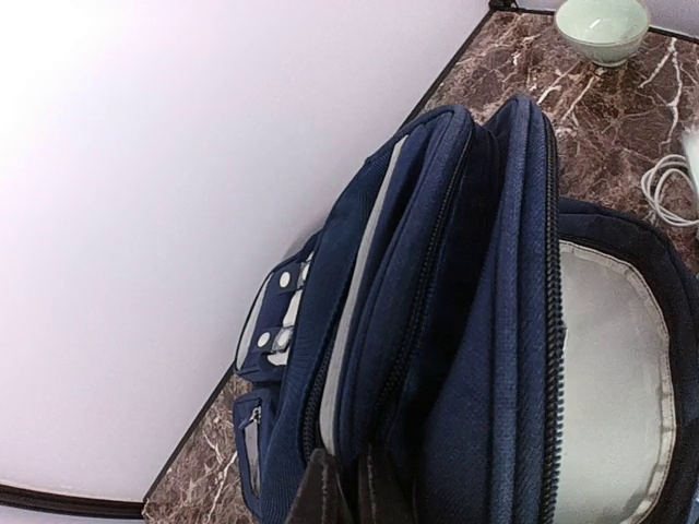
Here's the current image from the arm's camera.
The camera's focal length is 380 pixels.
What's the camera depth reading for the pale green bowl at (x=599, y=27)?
31.8 centimetres
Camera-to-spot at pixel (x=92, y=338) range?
41.0 centimetres
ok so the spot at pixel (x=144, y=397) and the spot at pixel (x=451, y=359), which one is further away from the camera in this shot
The spot at pixel (x=144, y=397)
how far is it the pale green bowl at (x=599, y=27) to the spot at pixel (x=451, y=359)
48.5 centimetres
